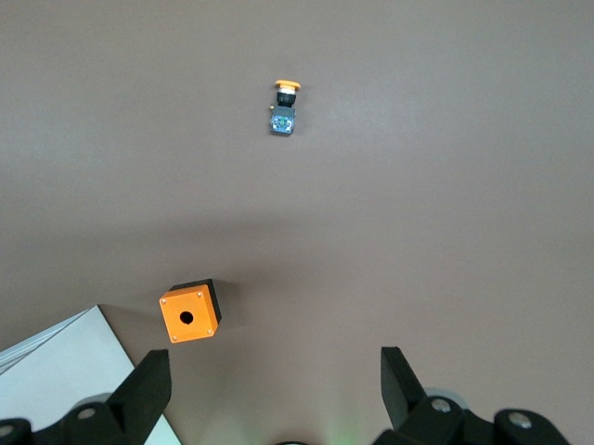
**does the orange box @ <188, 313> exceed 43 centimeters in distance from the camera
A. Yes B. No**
A

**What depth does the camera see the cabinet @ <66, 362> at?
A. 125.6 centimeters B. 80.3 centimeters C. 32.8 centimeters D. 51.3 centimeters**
D

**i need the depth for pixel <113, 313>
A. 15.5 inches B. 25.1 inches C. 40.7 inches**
B

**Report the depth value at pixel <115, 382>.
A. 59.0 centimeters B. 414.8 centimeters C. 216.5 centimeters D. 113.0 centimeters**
A

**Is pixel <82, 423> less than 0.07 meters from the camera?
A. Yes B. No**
B

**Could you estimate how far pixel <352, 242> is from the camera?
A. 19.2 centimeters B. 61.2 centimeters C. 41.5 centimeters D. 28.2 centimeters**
B

